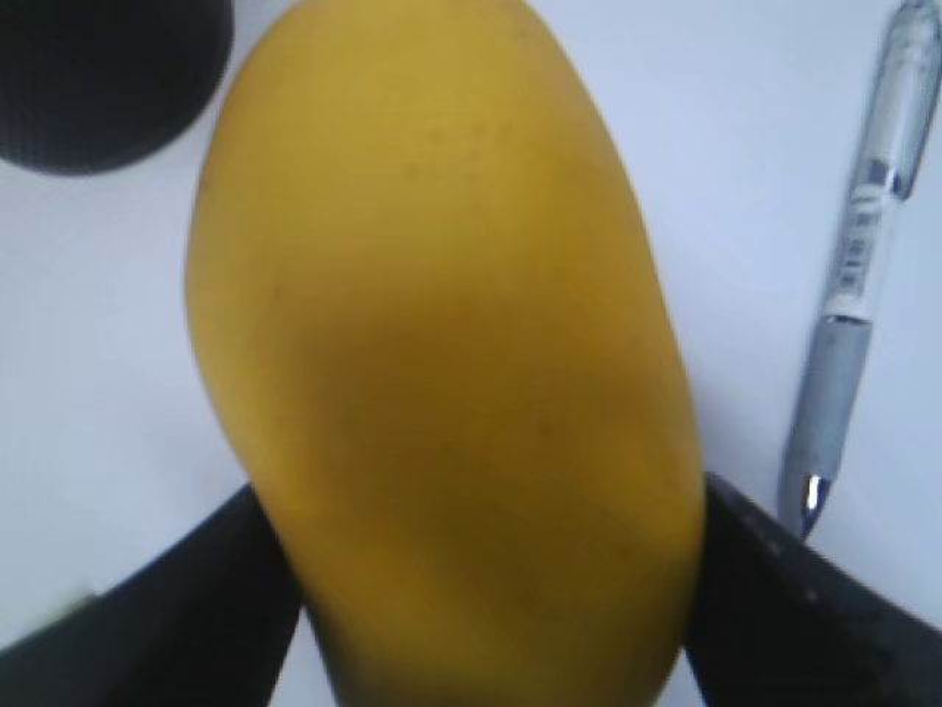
Q: Determine the axial distance between the fingertips and the pen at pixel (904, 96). (in cm) Number only.
A: 8
Q: Tell me how to nudge the arm so it's aiming right at the pen. (in cm)
A: right: 10, then up: 6
Q: What's the vertical misalignment between the gripper heading and the mango, seen in the wrist cam, in cm?
A: up: 4
